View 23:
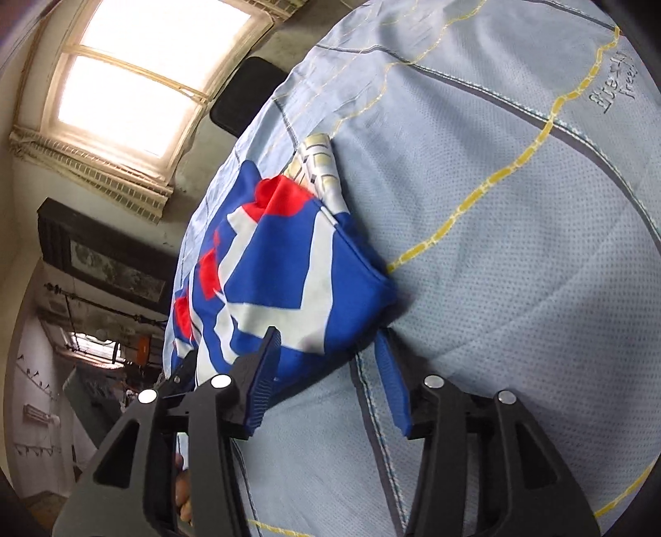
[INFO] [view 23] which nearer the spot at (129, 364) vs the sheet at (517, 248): the sheet at (517, 248)
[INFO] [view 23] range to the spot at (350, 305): 12.6 centimetres
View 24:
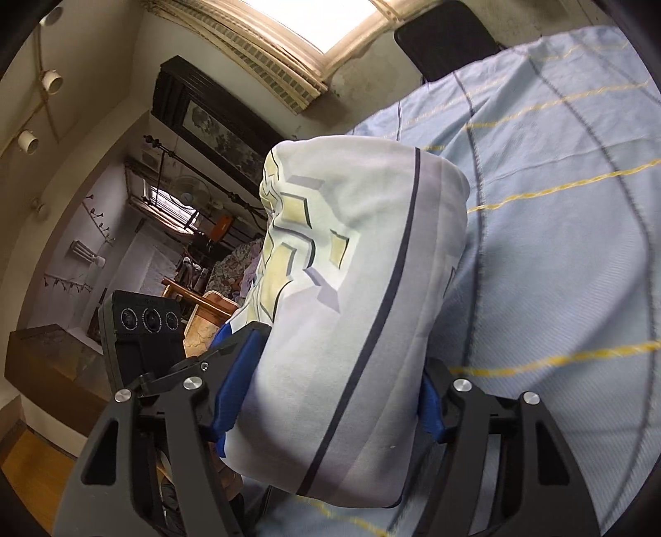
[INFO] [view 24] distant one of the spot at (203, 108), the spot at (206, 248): the spot at (206, 248)
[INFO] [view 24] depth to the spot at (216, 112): 132.8 centimetres
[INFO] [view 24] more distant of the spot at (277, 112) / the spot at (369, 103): the spot at (277, 112)
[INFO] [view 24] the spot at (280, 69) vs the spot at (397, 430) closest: the spot at (397, 430)
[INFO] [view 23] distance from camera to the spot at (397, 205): 14.6 centimetres
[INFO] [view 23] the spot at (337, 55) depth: 31.2 centimetres
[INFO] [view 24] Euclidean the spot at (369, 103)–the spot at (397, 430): 150.5 centimetres
